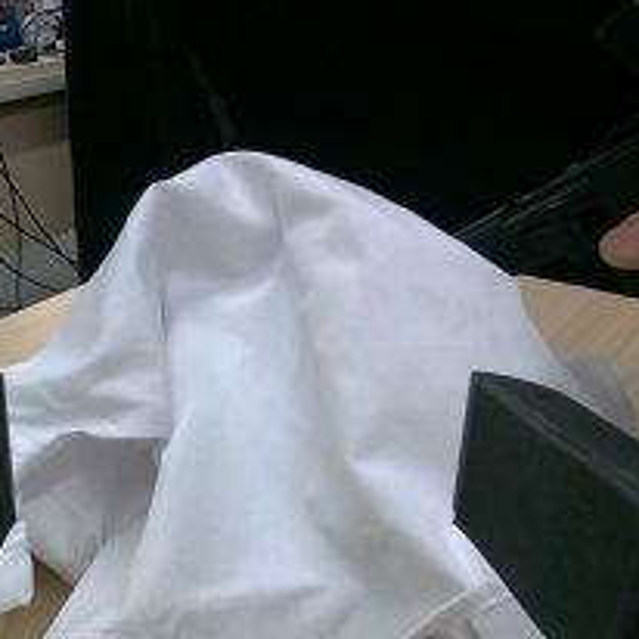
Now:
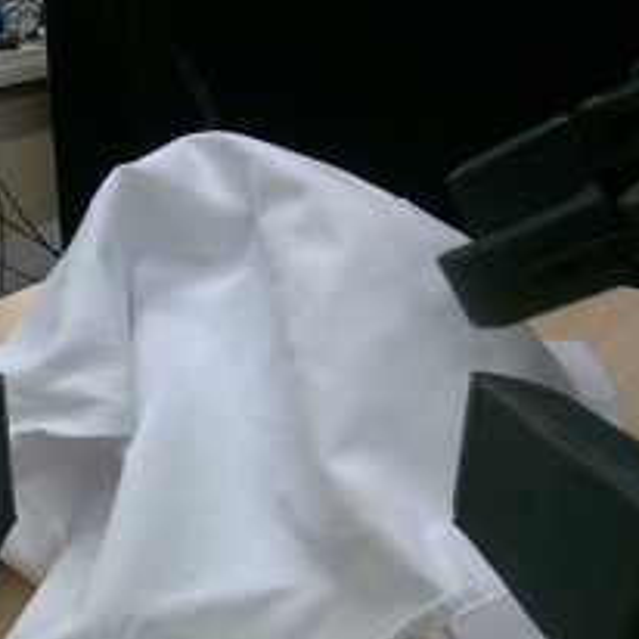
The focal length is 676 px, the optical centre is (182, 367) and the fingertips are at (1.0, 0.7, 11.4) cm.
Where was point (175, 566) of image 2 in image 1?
[210, 562]
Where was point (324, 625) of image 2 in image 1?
[351, 621]
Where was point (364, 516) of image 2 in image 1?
[389, 516]
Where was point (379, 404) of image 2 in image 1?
[403, 410]
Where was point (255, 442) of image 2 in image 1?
[285, 445]
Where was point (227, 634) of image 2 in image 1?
[260, 628]
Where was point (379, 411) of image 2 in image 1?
[403, 416]
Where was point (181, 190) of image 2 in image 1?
[212, 207]
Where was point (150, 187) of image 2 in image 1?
[182, 204]
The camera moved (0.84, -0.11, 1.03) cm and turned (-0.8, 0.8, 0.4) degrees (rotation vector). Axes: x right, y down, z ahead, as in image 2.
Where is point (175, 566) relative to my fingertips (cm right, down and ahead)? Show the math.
Same point in image 1: (210, 562)
Lens distortion: small
Without the rotation = (210, 562) rotated by (0.8, -0.8, -0.4) degrees = (202, 552)
Parallax in x = 202 − 175 = 27 px
Pixels from centre = 202 − 182 = 20 px
Depth = (focal length × move right − pixels from centre × move ahead) / parallax = (676 × 0.84 − 20 × 1.03) / 27 = (567.84 − 20.6) / 27 = 547.24 / 27 = 20.3 cm
Right of the camera = (x − centre x) × depth / focal length = (175 − 182) × 20.3 / 676 = -0.2 cm
Down from the camera = (y − centre y) × depth / focal length = (566 − 367) × 20.3 / 676 = 6.0 cm
From the fingertips = (right, down, depth) − fingertips = (-0.2, 6.0, 20.3) − (1.0, 0.7, 11.4) = (-1.2, 5.3, 8.9) cm
Would closing now pinch that exact spot? no
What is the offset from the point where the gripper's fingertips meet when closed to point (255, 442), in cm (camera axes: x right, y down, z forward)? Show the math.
Same point in image 1: (285, 445)
Lens distortion: small
Without the rotation = (285, 445) rotated by (0.8, -0.8, -0.4) degrees = (276, 435)
Parallax in x = 276 − 255 = 21 px
Pixels from centre = 276 − 182 = 94 px
Depth = (focal length × move right − pixels from centre × move ahead) / parallax = (676 × 0.84 − 94 × 1.03) / 21 = (567.84 − 96.82) / 21 = 471.02 / 21 = 22.4 cm
Right of the camera = (x − centre x) × depth / focal length = (255 − 182) × 22.4 / 676 = 2.4 cm
Down from the camera = (y − centre y) × depth / focal length = (442 − 367) × 22.4 / 676 = 2.5 cm
From the fingertips = (right, down, depth) − fingertips = (2.4, 2.5, 22.4) − (1.0, 0.7, 11.4) = (1.4, 1.8, 11.0) cm
Would closing now pinch that exact spot? no
